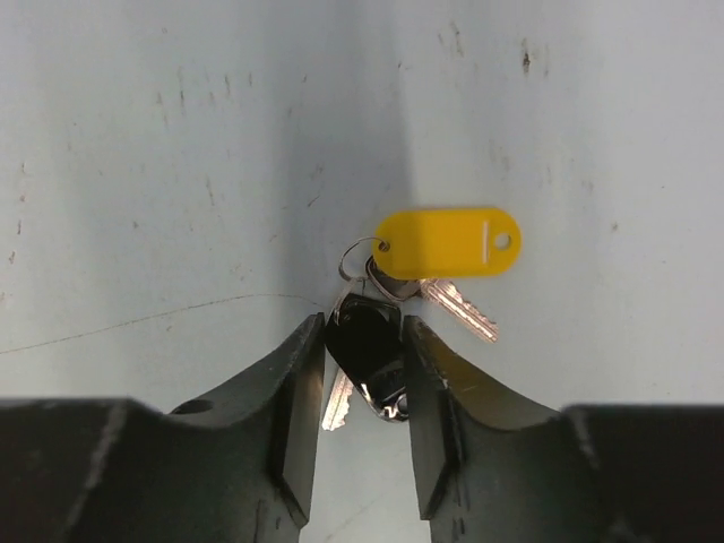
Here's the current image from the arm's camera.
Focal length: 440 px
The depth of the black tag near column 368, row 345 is 152 mm.
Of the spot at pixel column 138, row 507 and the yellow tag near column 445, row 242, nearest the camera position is the spot at pixel column 138, row 507.
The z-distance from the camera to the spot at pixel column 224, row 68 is 146 mm.
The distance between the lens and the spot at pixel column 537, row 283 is 163 mm.
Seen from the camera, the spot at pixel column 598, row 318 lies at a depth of 166 mm.
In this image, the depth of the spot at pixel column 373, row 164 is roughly 153 mm.
